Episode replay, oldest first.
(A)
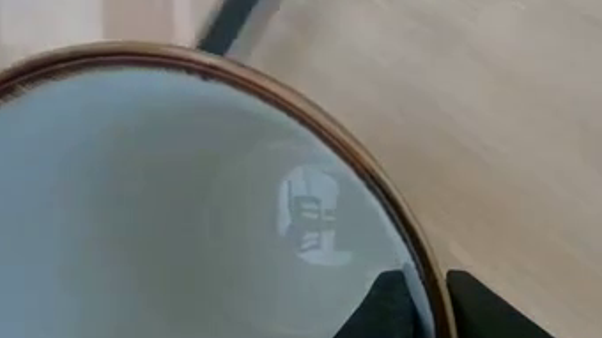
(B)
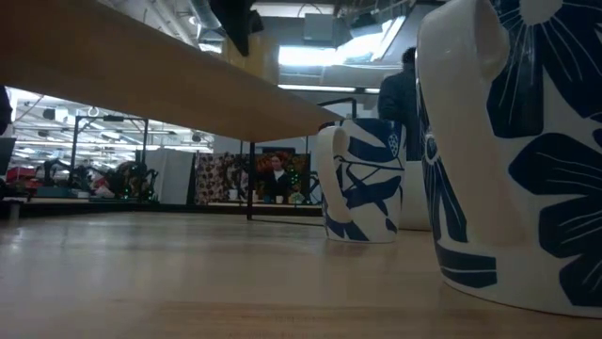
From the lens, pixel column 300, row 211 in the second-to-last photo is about 13.3 centimeters away.
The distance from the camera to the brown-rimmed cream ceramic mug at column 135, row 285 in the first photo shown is 13.6 centimeters.
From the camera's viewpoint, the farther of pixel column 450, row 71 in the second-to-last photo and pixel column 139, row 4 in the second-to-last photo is pixel column 139, row 4 in the second-to-last photo.
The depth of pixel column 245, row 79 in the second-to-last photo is 9.5 centimeters.
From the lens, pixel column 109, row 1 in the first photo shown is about 39.8 centimeters away.
